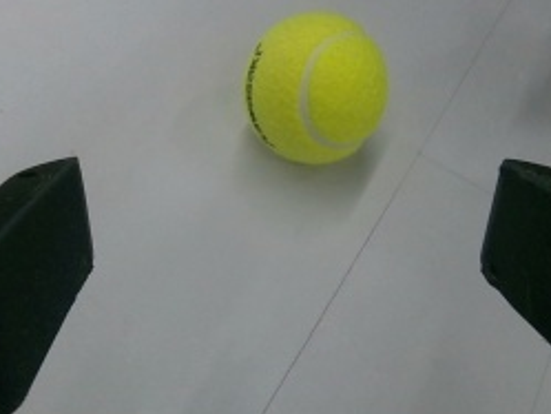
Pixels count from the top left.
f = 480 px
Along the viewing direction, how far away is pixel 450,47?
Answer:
30.6 centimeters.
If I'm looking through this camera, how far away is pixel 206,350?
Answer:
19.1 centimeters.
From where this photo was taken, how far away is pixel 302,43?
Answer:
19.7 centimeters.
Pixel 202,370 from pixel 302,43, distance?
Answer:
13.7 centimeters.
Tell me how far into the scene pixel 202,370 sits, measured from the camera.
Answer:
18.6 centimeters.
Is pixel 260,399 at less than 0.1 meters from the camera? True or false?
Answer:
False.
